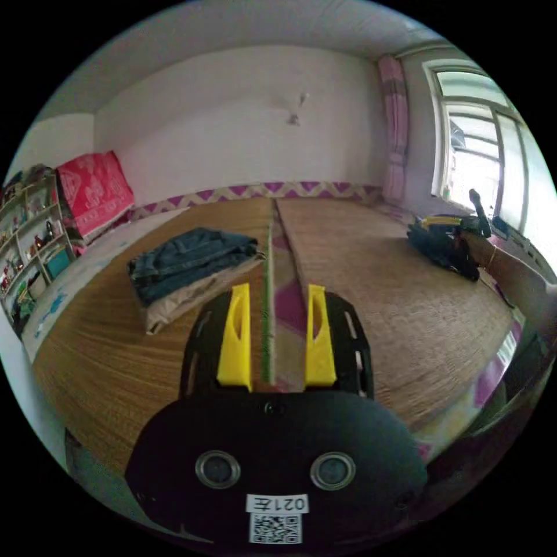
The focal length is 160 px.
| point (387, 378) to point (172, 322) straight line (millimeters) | 489 |
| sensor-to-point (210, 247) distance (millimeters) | 469 |
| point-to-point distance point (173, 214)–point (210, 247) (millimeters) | 1631 |
